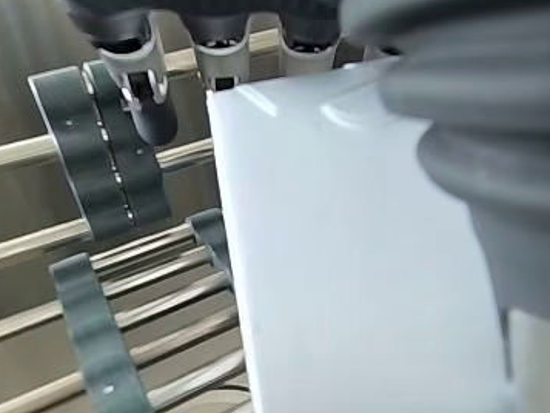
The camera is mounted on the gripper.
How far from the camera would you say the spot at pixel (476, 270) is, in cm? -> Roughly 7.5cm.
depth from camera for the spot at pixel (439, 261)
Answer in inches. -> Roughly 3.1in.
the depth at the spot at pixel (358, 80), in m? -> Roughly 0.099m.
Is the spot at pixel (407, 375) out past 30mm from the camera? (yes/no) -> Yes.
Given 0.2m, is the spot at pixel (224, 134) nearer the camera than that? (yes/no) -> Yes.
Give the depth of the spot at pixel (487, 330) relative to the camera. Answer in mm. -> Roughly 75mm.
